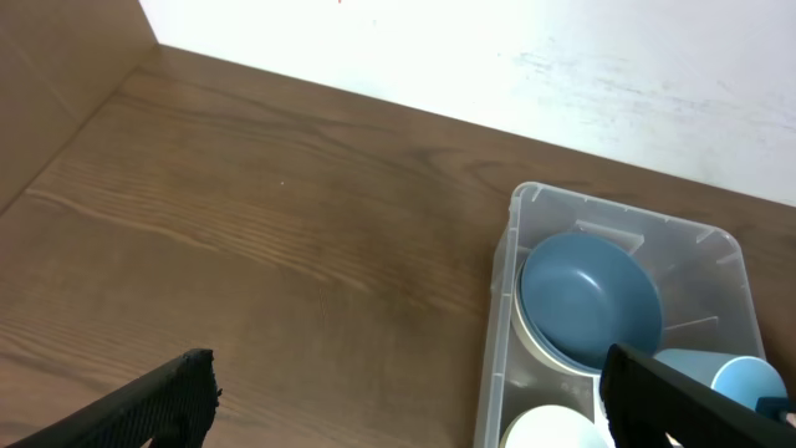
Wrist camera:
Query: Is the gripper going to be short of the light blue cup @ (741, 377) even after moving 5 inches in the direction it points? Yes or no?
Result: Yes.
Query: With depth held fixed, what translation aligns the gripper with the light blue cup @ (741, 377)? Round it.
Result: Right: 11 inches / down: 7 inches.
